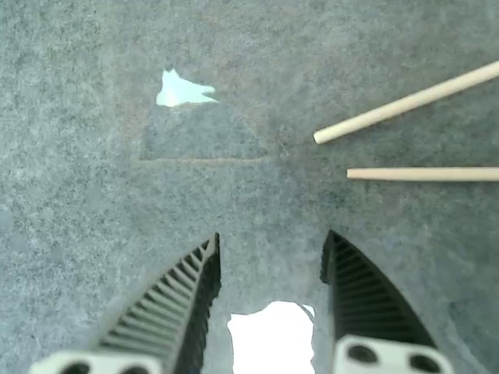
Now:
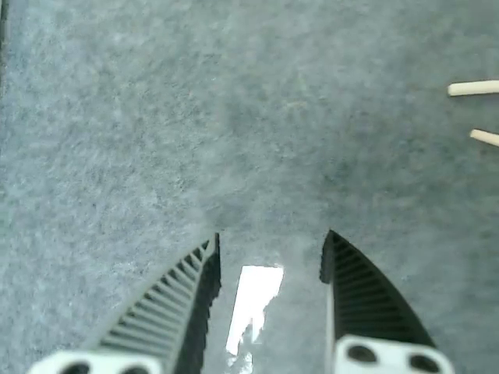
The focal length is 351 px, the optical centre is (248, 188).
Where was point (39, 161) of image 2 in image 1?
out of view
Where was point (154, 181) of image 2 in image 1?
[80, 297]
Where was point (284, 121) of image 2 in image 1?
[179, 206]
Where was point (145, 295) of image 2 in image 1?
on the gripper
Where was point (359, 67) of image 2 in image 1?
[230, 139]
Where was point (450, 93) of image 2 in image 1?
[316, 139]
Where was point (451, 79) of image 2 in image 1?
[313, 126]
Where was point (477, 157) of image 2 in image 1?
[363, 192]
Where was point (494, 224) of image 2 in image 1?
[403, 253]
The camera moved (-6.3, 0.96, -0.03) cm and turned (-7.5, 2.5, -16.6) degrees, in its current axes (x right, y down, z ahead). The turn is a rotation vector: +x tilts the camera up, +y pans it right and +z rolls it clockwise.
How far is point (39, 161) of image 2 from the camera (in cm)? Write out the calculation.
Same point in image 1: out of view, so can't triangulate
Depth by eye ≈ 22.5 cm
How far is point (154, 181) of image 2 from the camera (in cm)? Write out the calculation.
Same point in image 1: (80, 297)
Lens distortion: small
With the camera's turn undone = (80, 297) rotated by (7.5, -2.5, 16.6) degrees = (47, 197)
Parallax in x = 47 − 154 = -107 px
Pixels from centre = 47 − 248 = -201 px
Depth = (focal length × move right − pixels from centre × move ahead) / parallax = (351 × (-6.3) − (-201) × (-0.03)) / (-107) = (-2211.3 − 6.03) / (-107) = -2217.33 / (-107) = 20.7 cm
